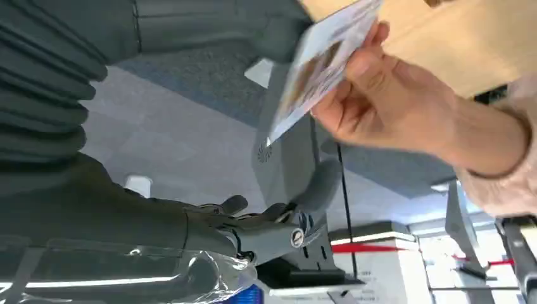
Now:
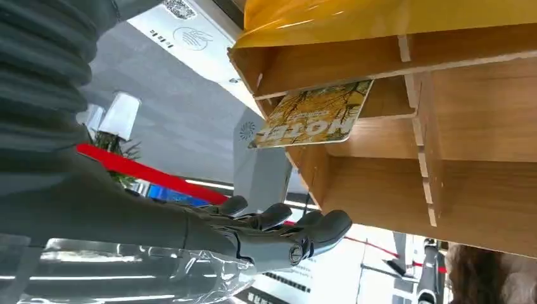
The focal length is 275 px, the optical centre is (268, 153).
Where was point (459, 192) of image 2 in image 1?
out of view
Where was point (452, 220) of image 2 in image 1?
out of view
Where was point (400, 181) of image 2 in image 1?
out of view
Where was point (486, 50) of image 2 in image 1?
out of view
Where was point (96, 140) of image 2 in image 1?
hidden
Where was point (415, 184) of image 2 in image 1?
out of view
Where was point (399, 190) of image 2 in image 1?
out of view
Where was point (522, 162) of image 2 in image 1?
out of view
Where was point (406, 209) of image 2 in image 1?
out of view
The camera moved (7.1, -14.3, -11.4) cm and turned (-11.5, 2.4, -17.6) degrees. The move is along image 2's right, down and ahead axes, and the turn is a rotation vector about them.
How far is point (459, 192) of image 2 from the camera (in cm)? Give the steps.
Match in image 1: out of view, so can't triangulate
Depth by eye ≈ 20.1 cm
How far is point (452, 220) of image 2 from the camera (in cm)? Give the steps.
Match in image 1: out of view, so can't triangulate
Depth by eye ≈ 19.6 cm
